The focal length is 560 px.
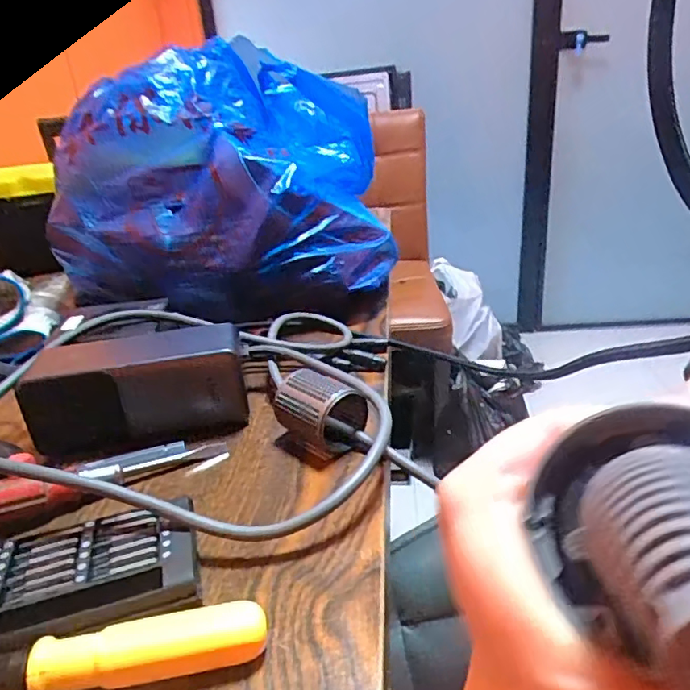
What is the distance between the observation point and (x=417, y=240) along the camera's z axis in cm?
170.0

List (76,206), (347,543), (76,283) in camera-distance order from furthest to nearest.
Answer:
(76,283)
(76,206)
(347,543)

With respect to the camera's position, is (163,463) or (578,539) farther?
(163,463)

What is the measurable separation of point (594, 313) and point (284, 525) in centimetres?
228.8

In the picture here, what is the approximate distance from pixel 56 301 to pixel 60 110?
128.6 cm

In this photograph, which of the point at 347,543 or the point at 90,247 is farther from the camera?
the point at 90,247

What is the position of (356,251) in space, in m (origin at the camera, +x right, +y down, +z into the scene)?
(0.011, -0.084, 0.502)

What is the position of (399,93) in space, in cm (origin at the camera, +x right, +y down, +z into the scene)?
(16.4, -75.7, 168.5)

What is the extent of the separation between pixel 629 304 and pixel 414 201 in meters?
1.280

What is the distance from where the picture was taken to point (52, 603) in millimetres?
224

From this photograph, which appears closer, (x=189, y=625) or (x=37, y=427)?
(x=189, y=625)

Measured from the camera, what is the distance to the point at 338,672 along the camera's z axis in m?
0.202

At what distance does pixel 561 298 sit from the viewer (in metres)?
2.130

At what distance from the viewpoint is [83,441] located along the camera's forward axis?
1.123ft

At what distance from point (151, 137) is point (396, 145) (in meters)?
1.042

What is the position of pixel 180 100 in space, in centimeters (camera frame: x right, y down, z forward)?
(-14.0, -20.9, 47.8)

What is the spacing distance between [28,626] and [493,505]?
212 mm

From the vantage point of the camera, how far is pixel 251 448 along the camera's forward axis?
0.333 meters

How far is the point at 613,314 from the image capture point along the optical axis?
2.320 meters

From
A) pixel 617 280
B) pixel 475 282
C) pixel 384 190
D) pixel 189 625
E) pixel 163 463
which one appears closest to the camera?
pixel 189 625

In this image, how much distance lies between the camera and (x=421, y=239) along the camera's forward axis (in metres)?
1.679

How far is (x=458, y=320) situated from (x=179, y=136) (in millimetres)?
1238

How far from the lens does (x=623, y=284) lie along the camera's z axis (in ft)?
7.552
